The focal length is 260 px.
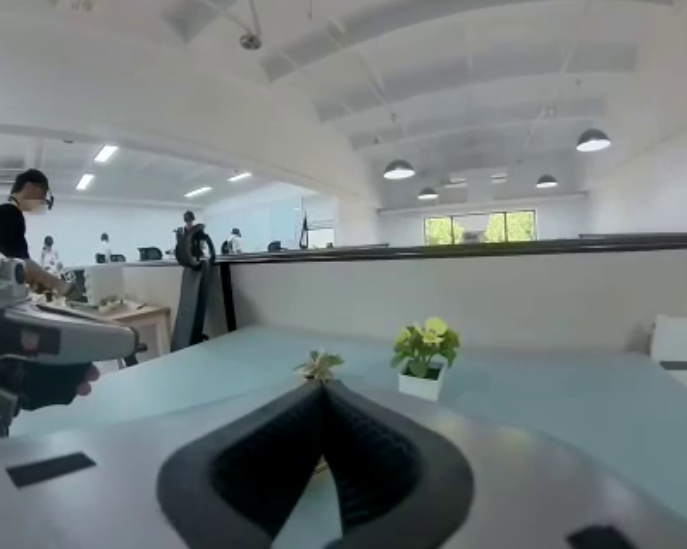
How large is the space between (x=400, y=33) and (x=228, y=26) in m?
2.16

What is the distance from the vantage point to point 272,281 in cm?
92.1

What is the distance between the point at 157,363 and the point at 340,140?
17.427ft

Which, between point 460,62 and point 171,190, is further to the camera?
point 171,190

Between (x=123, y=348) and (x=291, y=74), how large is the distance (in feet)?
13.94

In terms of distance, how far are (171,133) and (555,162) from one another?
671.2cm

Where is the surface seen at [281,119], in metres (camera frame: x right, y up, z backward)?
(-0.979, 2.488, -3.665)

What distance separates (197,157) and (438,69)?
3.63 meters

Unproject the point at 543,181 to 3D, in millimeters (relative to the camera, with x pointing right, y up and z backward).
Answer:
(4105, 1816, -4391)

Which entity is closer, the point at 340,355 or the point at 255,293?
the point at 340,355

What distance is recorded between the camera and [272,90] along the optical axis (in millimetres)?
3378

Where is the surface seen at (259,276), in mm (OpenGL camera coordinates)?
(-319, -9, -951)

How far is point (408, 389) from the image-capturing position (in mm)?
412

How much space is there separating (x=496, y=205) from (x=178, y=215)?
686.9cm

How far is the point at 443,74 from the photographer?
3.16 metres

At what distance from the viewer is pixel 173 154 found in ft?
7.98

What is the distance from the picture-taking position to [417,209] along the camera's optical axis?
5.59 metres

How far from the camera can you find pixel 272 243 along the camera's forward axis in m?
4.93

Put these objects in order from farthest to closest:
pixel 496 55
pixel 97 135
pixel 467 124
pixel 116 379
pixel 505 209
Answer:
pixel 505 209 → pixel 467 124 → pixel 496 55 → pixel 97 135 → pixel 116 379

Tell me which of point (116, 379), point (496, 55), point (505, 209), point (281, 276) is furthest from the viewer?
point (505, 209)

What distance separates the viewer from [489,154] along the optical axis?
4803 millimetres

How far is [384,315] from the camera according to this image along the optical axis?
743 mm

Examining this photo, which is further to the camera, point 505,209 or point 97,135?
point 505,209
